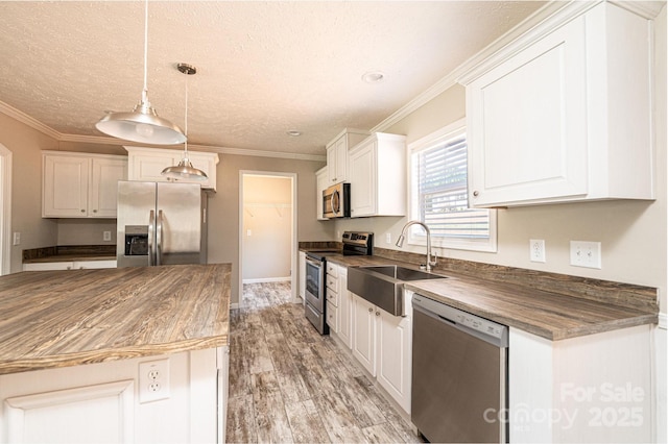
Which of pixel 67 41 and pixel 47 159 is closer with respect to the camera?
pixel 67 41

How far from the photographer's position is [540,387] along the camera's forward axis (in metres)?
1.00

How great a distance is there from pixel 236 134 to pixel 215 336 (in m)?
3.26

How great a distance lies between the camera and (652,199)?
1.16 m

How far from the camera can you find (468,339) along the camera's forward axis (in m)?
1.25

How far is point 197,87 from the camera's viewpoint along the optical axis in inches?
93.7

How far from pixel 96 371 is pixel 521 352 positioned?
145cm

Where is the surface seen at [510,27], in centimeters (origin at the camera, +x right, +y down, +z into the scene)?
(103, -113, 166)

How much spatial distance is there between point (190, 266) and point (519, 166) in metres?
2.36

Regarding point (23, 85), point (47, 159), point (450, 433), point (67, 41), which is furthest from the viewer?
point (47, 159)

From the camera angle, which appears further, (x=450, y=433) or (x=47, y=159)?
(x=47, y=159)

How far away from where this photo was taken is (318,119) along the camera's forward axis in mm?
3096

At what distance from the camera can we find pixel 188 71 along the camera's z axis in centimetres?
212

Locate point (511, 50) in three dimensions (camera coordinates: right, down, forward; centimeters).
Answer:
(86, -83, 137)

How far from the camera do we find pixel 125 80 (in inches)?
89.7

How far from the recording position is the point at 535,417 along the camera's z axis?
1.02 meters

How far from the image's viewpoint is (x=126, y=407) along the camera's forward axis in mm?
891

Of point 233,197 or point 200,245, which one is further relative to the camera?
point 233,197

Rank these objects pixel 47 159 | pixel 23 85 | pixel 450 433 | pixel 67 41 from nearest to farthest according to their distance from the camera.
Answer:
pixel 450 433 < pixel 67 41 < pixel 23 85 < pixel 47 159

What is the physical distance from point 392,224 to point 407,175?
1.79ft

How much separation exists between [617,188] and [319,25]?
64.0 inches

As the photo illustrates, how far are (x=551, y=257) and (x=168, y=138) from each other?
6.78ft

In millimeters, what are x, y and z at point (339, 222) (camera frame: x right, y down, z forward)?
(93, 8, 4625)
